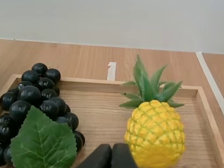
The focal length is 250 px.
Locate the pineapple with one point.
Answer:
(155, 133)

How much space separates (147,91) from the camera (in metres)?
0.278

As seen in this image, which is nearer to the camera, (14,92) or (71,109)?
(14,92)

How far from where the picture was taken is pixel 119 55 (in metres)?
0.468

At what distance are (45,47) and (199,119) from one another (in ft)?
1.010

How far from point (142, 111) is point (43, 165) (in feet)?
0.330

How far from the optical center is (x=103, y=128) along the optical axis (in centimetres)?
30.2

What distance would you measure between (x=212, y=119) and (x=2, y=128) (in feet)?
0.745

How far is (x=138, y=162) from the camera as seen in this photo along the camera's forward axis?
0.769 ft

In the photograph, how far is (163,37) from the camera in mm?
477

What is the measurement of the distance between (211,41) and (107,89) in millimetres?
250

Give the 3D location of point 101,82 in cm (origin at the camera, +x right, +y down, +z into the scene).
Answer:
(-1.3, -0.2, 35.1)

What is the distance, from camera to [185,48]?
1.600 ft

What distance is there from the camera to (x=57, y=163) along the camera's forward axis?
0.758ft

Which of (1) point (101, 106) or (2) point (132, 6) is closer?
(1) point (101, 106)

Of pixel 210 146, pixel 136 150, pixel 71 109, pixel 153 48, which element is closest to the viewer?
pixel 136 150

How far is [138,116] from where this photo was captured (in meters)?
0.243

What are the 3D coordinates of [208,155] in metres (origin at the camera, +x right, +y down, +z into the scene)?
(0.106, 0.079, 0.269)
